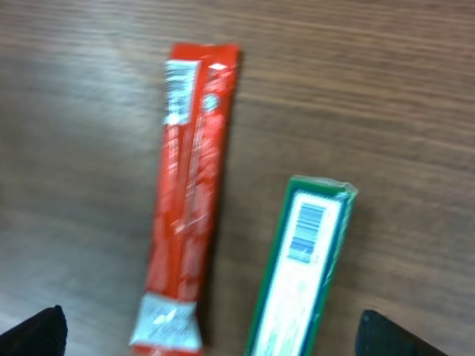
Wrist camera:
If the gripper moved a little to the right in this view, would it get closer to the green pack?
yes
Putting the red packet seen at column 200, row 66 into the spot the barcode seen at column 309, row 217 currently occupies means moving it which way in the image, left or right?
right
If the red packet seen at column 200, row 66 tows the barcode behind it, which way is the pair heading in the image, right or left?
left
In normalised coordinates running from -1 at the left edge to +1 at the right edge, is the green pack's horizontal coordinate negative or positive?
positive
Viewed upside down, would the red packet seen at column 200, row 66 look higher in the photo than the barcode?
no
